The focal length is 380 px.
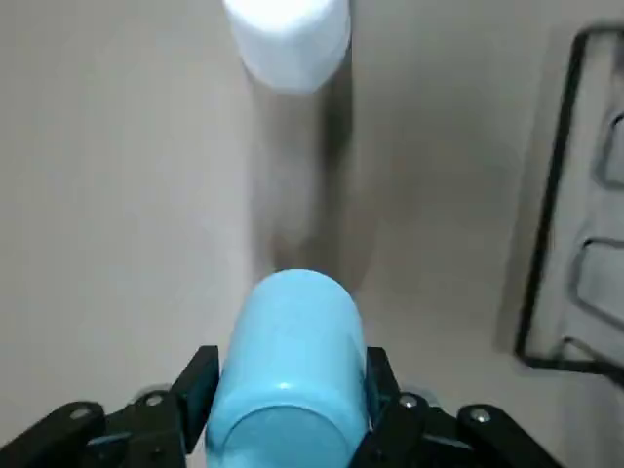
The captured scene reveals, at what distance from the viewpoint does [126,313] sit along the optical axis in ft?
0.923

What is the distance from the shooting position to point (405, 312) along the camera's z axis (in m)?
0.274

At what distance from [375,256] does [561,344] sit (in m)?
0.150

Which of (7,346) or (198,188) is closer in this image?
(198,188)

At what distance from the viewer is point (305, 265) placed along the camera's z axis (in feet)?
0.890

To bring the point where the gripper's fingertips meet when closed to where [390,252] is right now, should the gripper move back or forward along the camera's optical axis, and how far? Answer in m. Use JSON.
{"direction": "forward", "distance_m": 0.112}

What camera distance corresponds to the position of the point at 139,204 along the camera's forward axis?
26.8cm

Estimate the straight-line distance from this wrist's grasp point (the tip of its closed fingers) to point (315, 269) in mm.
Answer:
119

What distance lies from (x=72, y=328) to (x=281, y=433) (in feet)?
0.797

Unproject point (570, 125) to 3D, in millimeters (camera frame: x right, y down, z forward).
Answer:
(172, -76, 250)

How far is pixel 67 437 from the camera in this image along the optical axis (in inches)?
3.56

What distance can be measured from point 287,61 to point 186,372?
16.3 centimetres

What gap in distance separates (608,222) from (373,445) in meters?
0.268

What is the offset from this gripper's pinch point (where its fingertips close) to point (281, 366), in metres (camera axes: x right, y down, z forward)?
(-0.002, -0.010, -0.034)

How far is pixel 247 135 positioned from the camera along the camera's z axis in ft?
0.849

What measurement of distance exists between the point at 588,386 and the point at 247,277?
264 mm

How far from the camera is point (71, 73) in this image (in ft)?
0.839

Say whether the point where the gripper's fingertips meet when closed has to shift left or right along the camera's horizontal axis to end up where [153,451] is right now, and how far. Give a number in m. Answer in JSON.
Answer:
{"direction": "left", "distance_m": 0.025}

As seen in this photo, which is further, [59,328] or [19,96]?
[59,328]

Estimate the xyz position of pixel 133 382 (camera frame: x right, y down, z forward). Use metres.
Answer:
(-0.139, 0.111, 0.290)

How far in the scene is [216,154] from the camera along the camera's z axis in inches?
10.29

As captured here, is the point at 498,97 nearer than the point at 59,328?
Yes

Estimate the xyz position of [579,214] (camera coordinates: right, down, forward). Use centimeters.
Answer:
(18.4, -1.8, 25.9)

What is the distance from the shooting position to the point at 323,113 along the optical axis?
255 mm

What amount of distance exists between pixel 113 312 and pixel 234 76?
0.193 m
